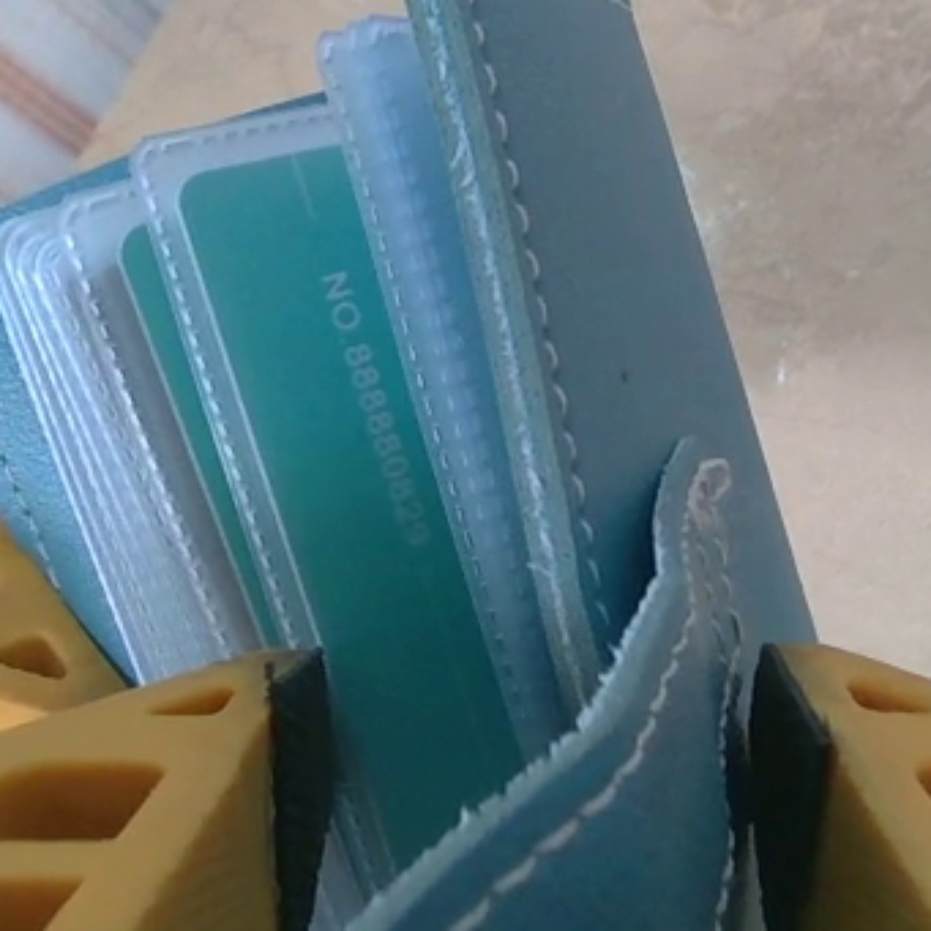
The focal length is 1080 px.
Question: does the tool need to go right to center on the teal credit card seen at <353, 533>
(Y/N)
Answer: N

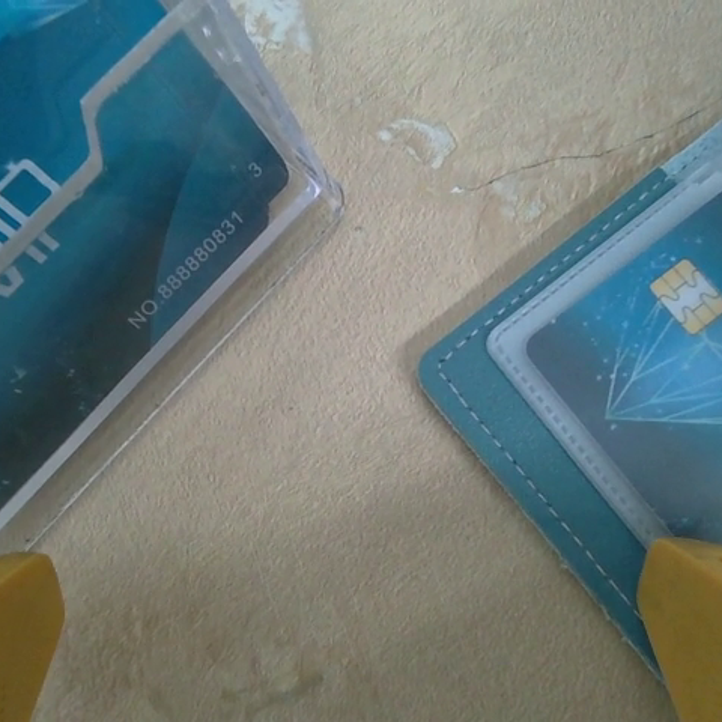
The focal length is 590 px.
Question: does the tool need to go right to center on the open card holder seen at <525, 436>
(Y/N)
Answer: Y

